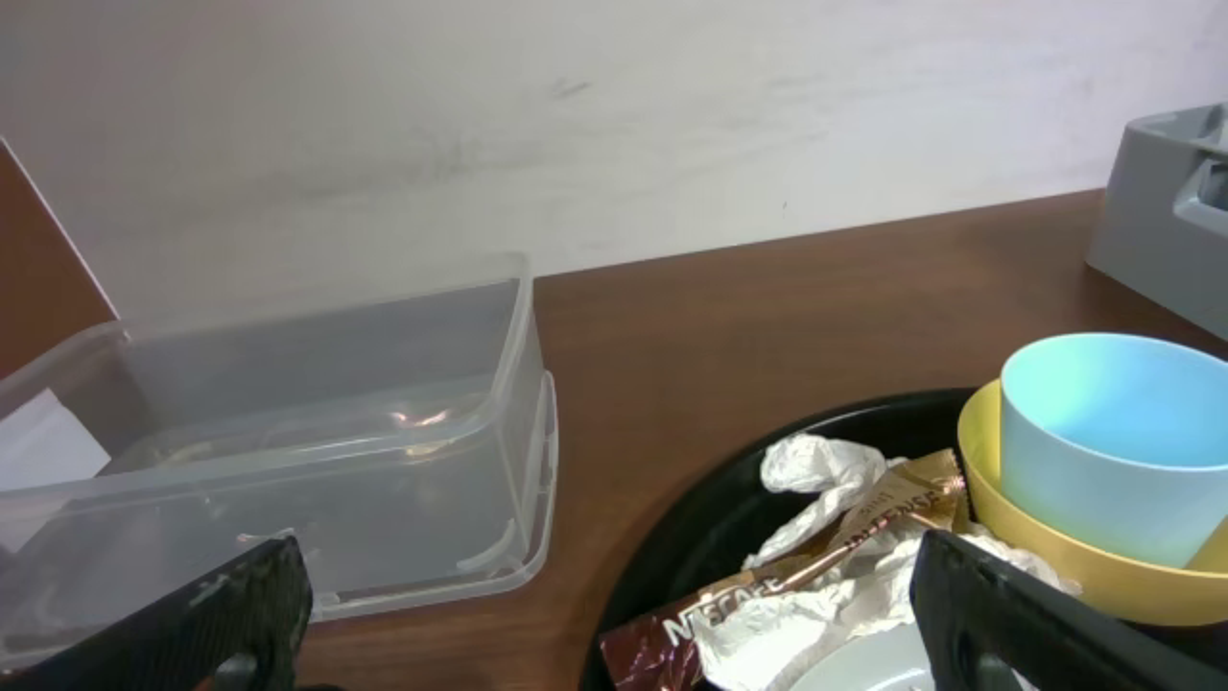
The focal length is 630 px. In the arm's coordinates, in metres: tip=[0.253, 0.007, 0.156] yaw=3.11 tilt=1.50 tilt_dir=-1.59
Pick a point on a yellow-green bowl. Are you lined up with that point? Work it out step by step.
Yellow-green bowl: at (1148, 594)
Where the gripper would land if lowered vertically: below the picture
Offset right in the picture ≈ 0.165 m
Offset up in the picture ≈ 0.076 m
Picture right, in the arm's axes = (cos(yaw), sin(yaw)) = (cos(3.11), sin(3.11)) = (-1.000, 0.032)
Picture up, in the arm's axes = (-sin(yaw), cos(yaw)) = (-0.032, -1.000)
Move = offset right · picture right + offset up · picture up = 0.165 · (-1.000, 0.032) + 0.076 · (-0.032, -1.000) = (-0.167, -0.071) m
Goal = tip + move = (0.253, 0.007) + (-0.167, -0.071) = (0.086, -0.064) m
Distance to move = √((-0.167)² + (-0.071)²) = 0.181 m
Lined up (within 0.02 m)? 0.181 ≥ 0.02, so no
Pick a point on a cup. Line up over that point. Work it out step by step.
Cup: at (1115, 396)
Where the gripper would land if lowered vertically: below the picture
Offset right in the picture ≈ 0.189 m
Offset up in the picture ≈ 0.141 m
Picture right, in the arm's axes = (cos(yaw), sin(yaw)) = (cos(3.11), sin(3.11)) = (-1.000, 0.032)
Picture up, in the arm's axes = (-sin(yaw), cos(yaw)) = (-0.032, -1.000)
Move = offset right · picture right + offset up · picture up = 0.189 · (-1.000, 0.032) + 0.141 · (-0.032, -1.000) = (-0.194, -0.135) m
Goal = tip + move = (0.253, 0.007) + (-0.194, -0.135) = (0.059, -0.128) m
Distance to move = √((-0.194)² + (-0.135)²) = 0.236 m
Lined up already (within 0.02 m)? 0.236 ≥ 0.02, so no
